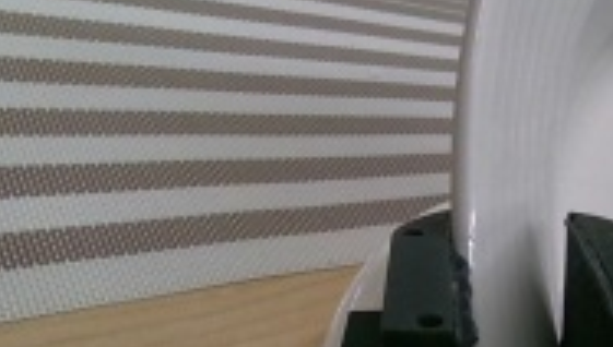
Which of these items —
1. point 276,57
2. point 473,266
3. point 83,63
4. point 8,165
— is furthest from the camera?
point 276,57

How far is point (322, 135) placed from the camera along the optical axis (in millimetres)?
280

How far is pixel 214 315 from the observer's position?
0.200 metres

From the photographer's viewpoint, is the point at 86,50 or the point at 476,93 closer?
the point at 476,93

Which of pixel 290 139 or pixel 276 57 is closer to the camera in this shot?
pixel 290 139

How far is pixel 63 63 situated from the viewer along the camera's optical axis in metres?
0.249

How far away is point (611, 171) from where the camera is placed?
163 millimetres

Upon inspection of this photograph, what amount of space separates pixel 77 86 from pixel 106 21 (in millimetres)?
40

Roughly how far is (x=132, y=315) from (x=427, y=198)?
0.131 meters

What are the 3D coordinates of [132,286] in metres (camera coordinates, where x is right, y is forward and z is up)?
(-0.044, 0.197, -0.030)

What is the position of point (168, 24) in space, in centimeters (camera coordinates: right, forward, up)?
(-5.0, 29.0, 5.6)

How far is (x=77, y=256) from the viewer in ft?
0.646

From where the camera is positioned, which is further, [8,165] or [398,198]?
[398,198]

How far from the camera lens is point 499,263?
0.093 m

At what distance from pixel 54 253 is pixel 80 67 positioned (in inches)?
3.10

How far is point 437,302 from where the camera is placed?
7.9 centimetres

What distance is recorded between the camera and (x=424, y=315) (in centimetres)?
7.7

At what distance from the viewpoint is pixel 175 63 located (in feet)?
0.896

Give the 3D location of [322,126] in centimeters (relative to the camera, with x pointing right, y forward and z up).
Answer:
(0.8, 28.5, 1.8)

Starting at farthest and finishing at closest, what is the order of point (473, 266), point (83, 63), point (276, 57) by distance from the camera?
1. point (276, 57)
2. point (83, 63)
3. point (473, 266)

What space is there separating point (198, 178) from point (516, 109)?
5.83 inches

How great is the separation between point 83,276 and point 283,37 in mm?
158

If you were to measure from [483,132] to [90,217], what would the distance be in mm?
140
